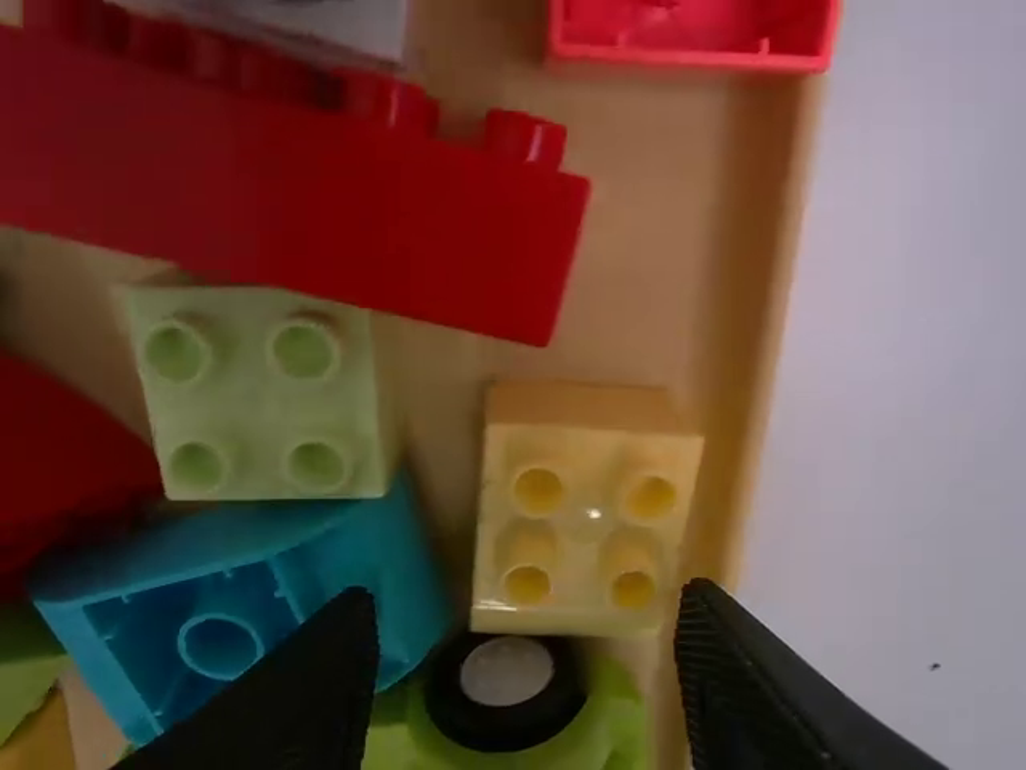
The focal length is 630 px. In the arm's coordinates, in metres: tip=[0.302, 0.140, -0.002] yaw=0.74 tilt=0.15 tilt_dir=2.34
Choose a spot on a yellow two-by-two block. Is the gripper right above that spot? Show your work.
Yellow two-by-two block: pixel (587, 510)
Spot straight below the gripper: (530, 601)
Gap right in the picture ≈ 0.009 m
Gap up in the picture ≈ 0.016 m
Picture right, in the arm's axes = (cos(yaw), sin(yaw)) = (cos(0.74), sin(0.74)) = (0.738, 0.674)
Picture up, in the arm's axes = (-sin(yaw), cos(yaw)) = (-0.674, 0.738)
Move = gap right × picture right + gap up × picture up = 0.009 × (0.738, 0.674) + 0.016 × (-0.674, 0.738) = (-0.004, 0.018) m
Goal = tip + move = (0.302, 0.140) + (-0.004, 0.018) = (0.298, 0.158) m
Distance to move = √((-0.004)² + 0.018²) = 0.018 m
Lined up (within 0.02 m)? 0.018 < 0.02, so yes
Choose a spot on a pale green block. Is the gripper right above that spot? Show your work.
Pale green block: pixel (257, 389)
Spot straight below the gripper: (530, 601)
Gap right in the picture ≈ -0.037 m
Gap up in the picture ≈ 0.037 m
Picture right, in the arm's axes = (cos(yaw), sin(yaw)) = (cos(0.74), sin(0.74)) = (0.738, 0.674)
Picture up, in the arm's axes = (-sin(yaw), cos(yaw)) = (-0.674, 0.738)
Move = gap right × picture right + gap up × picture up = -0.037 × (0.738, 0.674) + 0.037 × (-0.674, 0.738) = (-0.052, 0.002) m
Goal = tip + move = (0.302, 0.140) + (-0.052, 0.002) = (0.250, 0.142) m
Distance to move = √((-0.052)² + 0.002²) = 0.052 m
Lined up (within 0.02 m)? 0.052 ≥ 0.02, so no
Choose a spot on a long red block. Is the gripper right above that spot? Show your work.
Long red block: pixel (321, 178)
Spot straight below the gripper: (530, 601)
Gap right in the picture ≈ -0.021 m
Gap up in the picture ≈ 0.063 m
Picture right, in the arm's axes = (cos(yaw), sin(yaw)) = (cos(0.74), sin(0.74)) = (0.738, 0.674)
Picture up, in the arm's axes = (-sin(yaw), cos(yaw)) = (-0.674, 0.738)
Move = gap right × picture right + gap up × picture up = -0.021 × (0.738, 0.674) + 0.063 × (-0.674, 0.738) = (-0.058, 0.032) m
Goal = tip + move = (0.302, 0.140) + (-0.058, 0.032) = (0.244, 0.172) m
Distance to move = √((-0.058)² + 0.032²) = 0.066 m
Lined up (within 0.02 m)? 0.066 ≥ 0.02, so no
